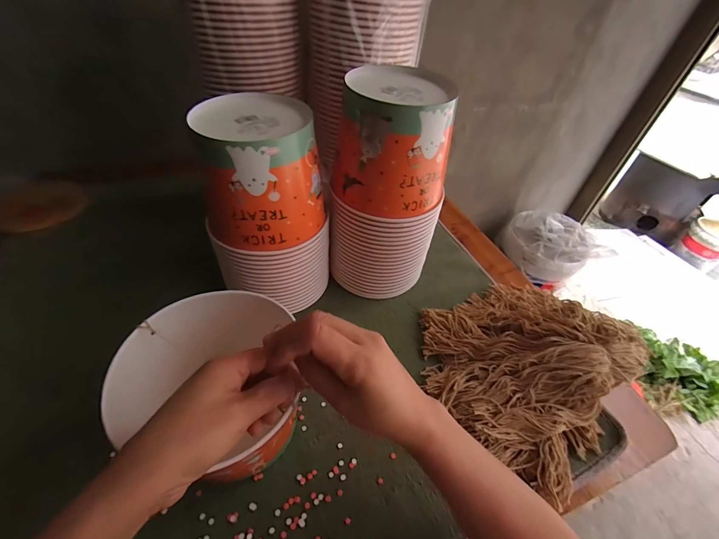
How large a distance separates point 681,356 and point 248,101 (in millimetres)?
1578

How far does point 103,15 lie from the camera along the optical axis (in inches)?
22.44

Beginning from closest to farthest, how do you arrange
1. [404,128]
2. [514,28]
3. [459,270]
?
[404,128] → [459,270] → [514,28]

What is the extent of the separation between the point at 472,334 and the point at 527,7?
2.847 feet

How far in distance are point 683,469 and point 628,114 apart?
1.198 meters

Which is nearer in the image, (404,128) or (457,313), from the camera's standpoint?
(404,128)

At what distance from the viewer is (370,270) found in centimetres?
49.9

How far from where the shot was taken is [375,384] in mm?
227

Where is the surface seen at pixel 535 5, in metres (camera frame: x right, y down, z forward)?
(0.442, -0.663, 0.815)

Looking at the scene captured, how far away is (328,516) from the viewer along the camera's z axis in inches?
12.73

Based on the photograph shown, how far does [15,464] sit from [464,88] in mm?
1144

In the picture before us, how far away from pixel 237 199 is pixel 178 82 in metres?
0.513

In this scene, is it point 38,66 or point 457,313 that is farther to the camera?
point 38,66

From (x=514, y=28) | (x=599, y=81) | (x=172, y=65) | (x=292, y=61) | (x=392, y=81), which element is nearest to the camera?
(x=392, y=81)

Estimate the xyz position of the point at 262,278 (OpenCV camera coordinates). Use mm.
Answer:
(-128, 12, 431)

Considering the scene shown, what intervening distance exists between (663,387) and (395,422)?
1438mm

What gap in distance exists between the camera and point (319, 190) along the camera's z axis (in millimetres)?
405

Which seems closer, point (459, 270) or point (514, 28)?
point (459, 270)

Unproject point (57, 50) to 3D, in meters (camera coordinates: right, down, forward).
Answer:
(-0.538, -0.390, 0.580)

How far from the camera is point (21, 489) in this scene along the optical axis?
35.7 cm

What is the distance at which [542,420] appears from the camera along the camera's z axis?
363mm

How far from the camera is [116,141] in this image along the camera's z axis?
2.241 ft

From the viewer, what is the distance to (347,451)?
14.32 inches
